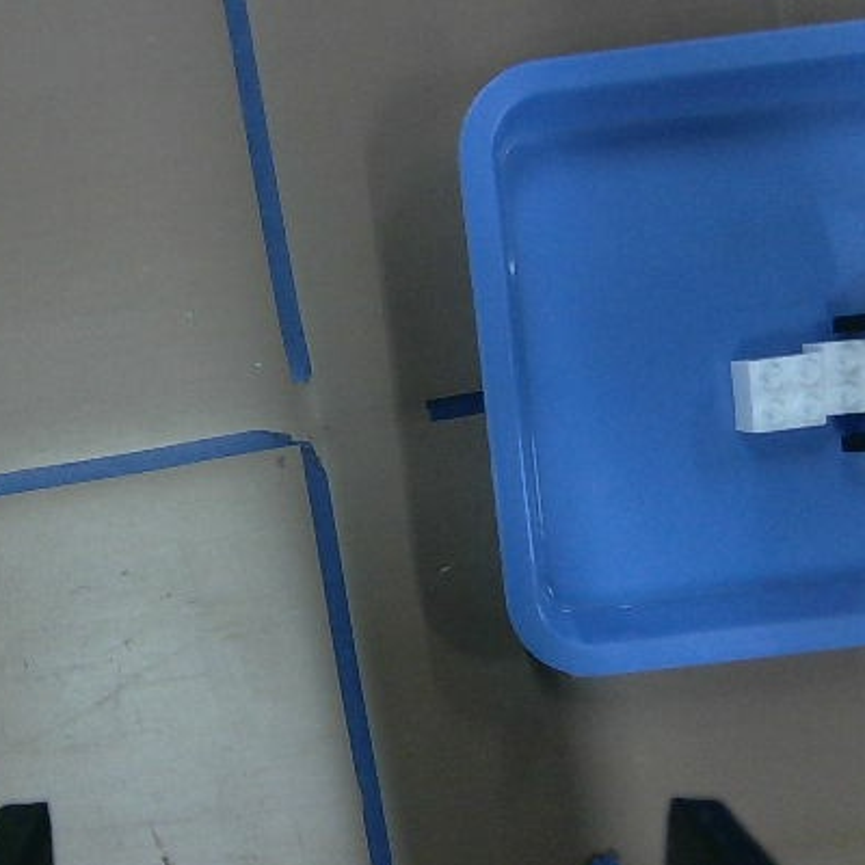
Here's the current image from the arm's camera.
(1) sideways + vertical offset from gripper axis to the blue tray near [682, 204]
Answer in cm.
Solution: Right 16.7 cm / up 13.8 cm.
